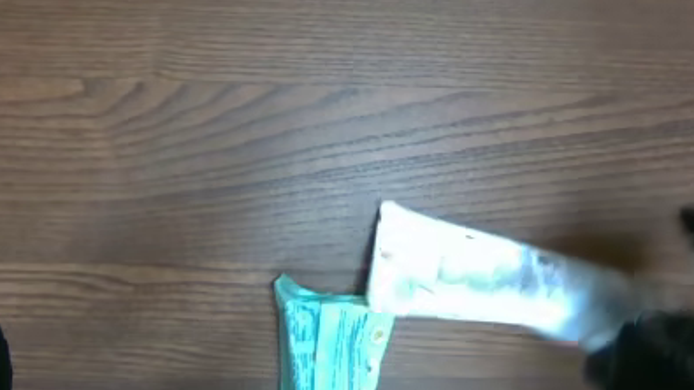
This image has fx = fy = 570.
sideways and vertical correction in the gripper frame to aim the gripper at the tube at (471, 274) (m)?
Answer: right: 0.11 m; down: 0.17 m
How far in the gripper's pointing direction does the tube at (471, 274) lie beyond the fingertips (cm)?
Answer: 23 cm
